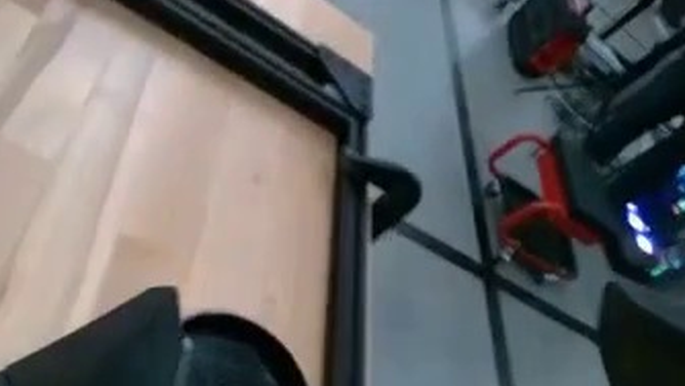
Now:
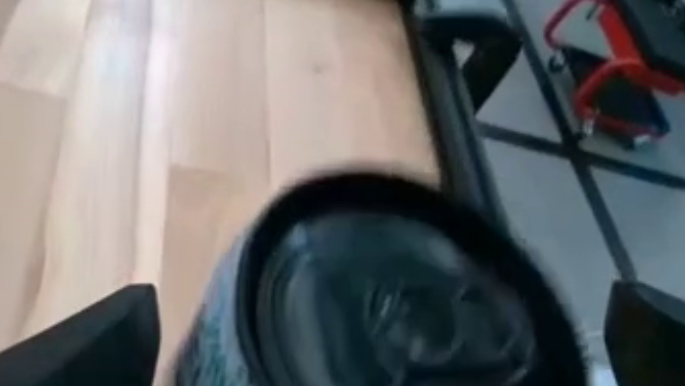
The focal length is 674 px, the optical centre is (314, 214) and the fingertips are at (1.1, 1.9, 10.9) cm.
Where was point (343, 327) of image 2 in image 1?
out of view
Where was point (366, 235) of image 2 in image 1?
[222, 354]
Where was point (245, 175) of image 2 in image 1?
[175, 252]
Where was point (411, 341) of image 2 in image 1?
out of view
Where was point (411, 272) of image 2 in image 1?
[237, 379]
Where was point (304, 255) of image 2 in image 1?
[188, 355]
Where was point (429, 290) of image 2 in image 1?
out of view
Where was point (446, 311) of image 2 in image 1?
out of view
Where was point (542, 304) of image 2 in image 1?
out of view
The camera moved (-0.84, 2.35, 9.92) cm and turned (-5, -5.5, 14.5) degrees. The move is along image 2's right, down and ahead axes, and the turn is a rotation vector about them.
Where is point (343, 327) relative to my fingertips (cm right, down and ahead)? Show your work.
Same point in image 1: out of view, so can't triangulate
Depth by eye ≈ 9.2 cm
Right of the camera = (x - centre x) × depth / focal length = (343 - 314) × 9.2 / 674 = 0.4 cm
Down from the camera = (y - centre y) × depth / focal length = (327 - 214) × 9.2 / 674 = 1.5 cm
From the fingertips = (right, down, depth) - fingertips = (0.4, 1.5, 9.2) - (1.1, 1.9, 10.9) = (-0.7, -0.4, -1.7) cm
Between the fingers? yes
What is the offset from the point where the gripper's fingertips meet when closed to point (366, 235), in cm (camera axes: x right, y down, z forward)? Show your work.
Same point in image 1: (222, 354)
Lens distortion: small
With the camera's turn undone = (222, 354) rotated by (5, 5.5, -14.5) degrees = (317, 304)
Disparity in y = 304 - 235 = 69 px
Pixels from centre = 304 - 214 = 90 px
Depth = (focal length × move down - pixels from centre × move ahead) / disparity = (674 × 2.35 - 90 × 9.92) / 69 = (1583.9 - 892.8) / 69 = 691.1 / 69 = 10.0 cm
Right of the camera = (x - centre x) × depth / focal length = (366 - 314) × 10.0 / 674 = 0.8 cm
Down from the camera = (y - centre y) × depth / focal length = (235 - 214) × 10.0 / 674 = 0.3 cm
From the fingertips = (right, down, depth) - fingertips = (0.8, 0.3, 10.0) - (1.1, 1.9, 10.9) = (-0.3, -1.6, -0.9) cm
Between the fingers? maybe
